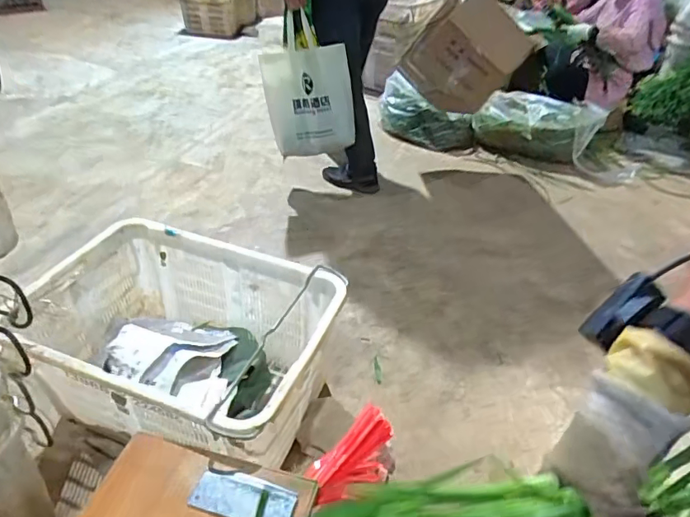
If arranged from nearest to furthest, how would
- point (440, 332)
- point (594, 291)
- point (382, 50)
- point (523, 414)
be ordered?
point (523, 414)
point (440, 332)
point (594, 291)
point (382, 50)

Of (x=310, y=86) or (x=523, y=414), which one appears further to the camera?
(x=310, y=86)

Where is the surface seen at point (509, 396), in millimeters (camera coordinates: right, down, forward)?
(445, 375, 1371)

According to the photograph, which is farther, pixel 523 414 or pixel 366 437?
pixel 523 414

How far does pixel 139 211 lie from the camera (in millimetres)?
2057

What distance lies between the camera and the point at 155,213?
6.802 ft

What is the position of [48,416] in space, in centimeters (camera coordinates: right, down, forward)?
(-70.0, 37.2, 120.6)

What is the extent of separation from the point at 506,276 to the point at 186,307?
106.5 cm

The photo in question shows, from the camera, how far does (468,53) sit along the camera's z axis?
64.80 inches

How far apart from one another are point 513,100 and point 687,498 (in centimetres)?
229.6

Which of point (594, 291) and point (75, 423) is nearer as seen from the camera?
point (75, 423)

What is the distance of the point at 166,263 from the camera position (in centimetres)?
142.4

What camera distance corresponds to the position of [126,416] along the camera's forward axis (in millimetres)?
1077

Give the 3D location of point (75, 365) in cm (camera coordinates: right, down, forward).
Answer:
(-52.4, 20.9, 99.4)

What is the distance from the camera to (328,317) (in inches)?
44.94

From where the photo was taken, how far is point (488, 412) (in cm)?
133.1

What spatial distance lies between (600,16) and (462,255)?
4.834ft

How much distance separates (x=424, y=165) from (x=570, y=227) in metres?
0.681

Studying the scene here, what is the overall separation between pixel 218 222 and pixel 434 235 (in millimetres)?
846

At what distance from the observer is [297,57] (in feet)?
6.187

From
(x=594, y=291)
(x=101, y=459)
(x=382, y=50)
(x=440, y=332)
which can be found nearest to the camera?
(x=101, y=459)

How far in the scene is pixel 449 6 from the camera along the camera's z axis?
5.005ft

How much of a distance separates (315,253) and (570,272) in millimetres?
922
